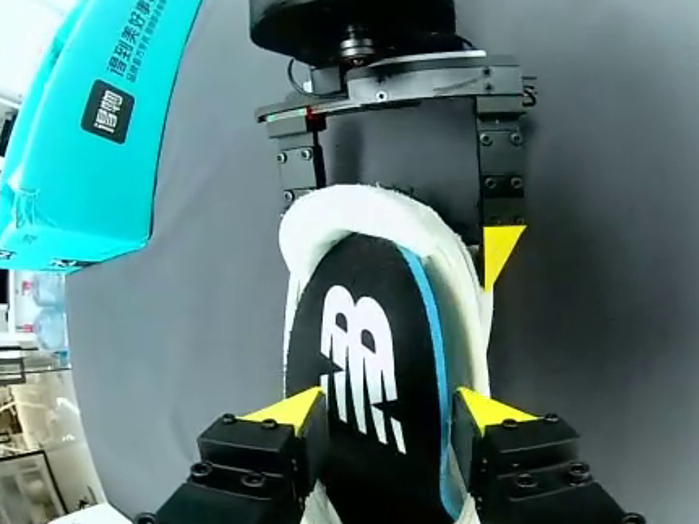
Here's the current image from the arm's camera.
How far from the camera would you say the point at 302,419 is?
A: 4 in
B: 6 in
C: 16 in
D: 10 in
A
What distance is the point at 295,146 from the camera at?
A: 3 in
B: 7 in
C: 1 in
D: 14 in
B
Does the point at 516,253 appear closer to the camera than the point at 200,354 in this picture?
A: Yes
B: No
A
Which one is less deep in the scene, the point at 177,472 or the point at 555,237?
A: the point at 555,237
B: the point at 177,472
A
Please report the distance between the lens and the point at 610,98.
A: 6 in
B: 3 in
A
